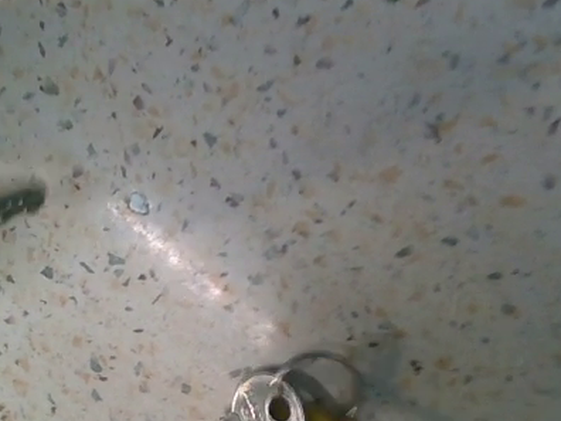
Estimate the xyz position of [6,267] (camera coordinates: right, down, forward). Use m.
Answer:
(-0.062, 0.013, 0.126)

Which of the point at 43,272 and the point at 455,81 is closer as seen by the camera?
the point at 455,81

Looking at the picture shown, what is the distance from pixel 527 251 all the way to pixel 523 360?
2.0 centimetres

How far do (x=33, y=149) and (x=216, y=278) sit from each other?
0.048m

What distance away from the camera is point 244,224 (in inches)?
4.28

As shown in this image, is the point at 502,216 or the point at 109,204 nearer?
the point at 502,216

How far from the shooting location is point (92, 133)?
11.5 cm

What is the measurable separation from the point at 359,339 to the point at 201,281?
0.034m

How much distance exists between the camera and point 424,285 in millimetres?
101

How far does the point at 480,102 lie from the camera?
94mm

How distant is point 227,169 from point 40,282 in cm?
5.2

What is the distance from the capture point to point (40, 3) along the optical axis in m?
0.115

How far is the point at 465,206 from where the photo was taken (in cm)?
9.7

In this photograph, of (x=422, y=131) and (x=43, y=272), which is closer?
(x=422, y=131)

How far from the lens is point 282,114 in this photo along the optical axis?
10.4 cm

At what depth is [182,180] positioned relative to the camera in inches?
4.38

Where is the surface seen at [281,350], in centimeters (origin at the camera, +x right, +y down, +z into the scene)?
(0.0, 2.8, 11.0)

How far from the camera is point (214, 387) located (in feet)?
0.378

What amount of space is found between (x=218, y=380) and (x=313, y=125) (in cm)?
5.6

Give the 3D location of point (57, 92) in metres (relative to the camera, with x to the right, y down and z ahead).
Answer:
(-0.046, -0.024, 0.116)

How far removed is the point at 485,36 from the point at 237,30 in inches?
1.71
